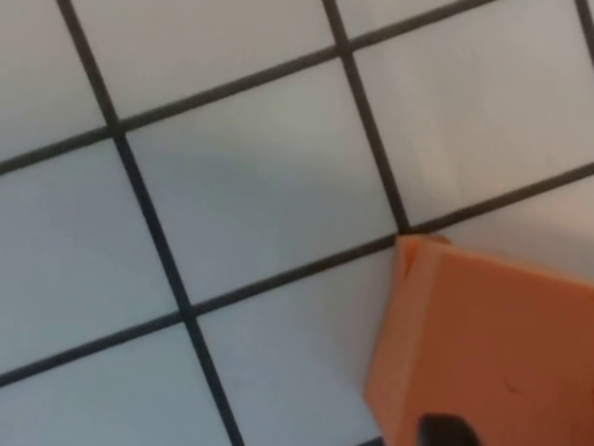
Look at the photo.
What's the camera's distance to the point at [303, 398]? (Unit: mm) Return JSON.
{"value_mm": 176}
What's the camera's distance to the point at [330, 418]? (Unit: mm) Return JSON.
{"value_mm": 176}
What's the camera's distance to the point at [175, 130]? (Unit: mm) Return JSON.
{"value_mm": 174}
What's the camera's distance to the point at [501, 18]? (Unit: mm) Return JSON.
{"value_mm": 178}
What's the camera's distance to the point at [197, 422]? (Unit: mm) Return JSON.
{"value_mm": 174}
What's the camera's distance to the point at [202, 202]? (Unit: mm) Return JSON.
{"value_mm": 173}
